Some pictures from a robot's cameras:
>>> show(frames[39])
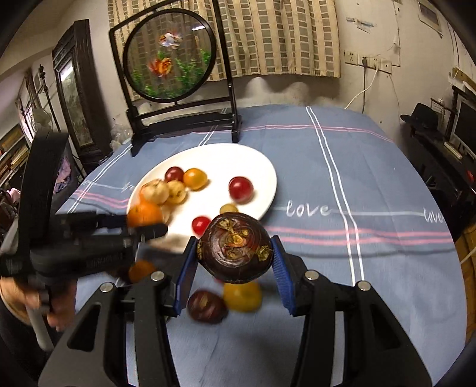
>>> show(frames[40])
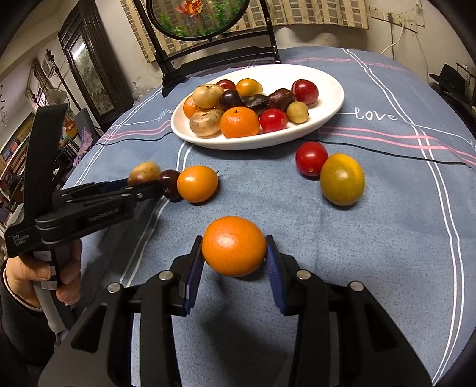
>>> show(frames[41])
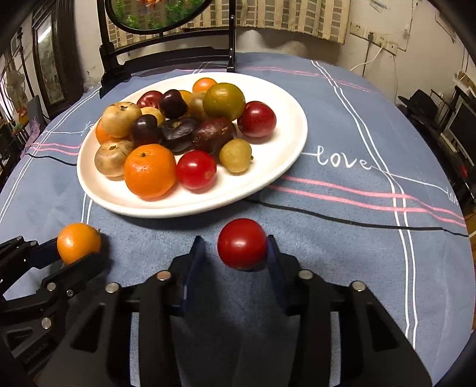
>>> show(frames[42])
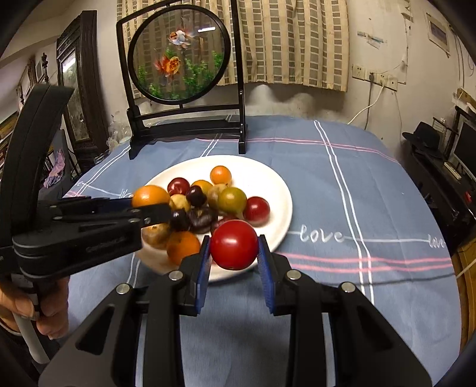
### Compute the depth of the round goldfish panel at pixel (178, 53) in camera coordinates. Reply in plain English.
In camera coordinates, the round goldfish panel at pixel (178, 53) has a depth of 35.2 cm.

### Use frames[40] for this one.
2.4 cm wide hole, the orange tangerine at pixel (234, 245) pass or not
No.

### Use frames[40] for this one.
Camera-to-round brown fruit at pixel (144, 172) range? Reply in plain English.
The round brown fruit at pixel (144, 172) is at a depth of 18.6 cm.

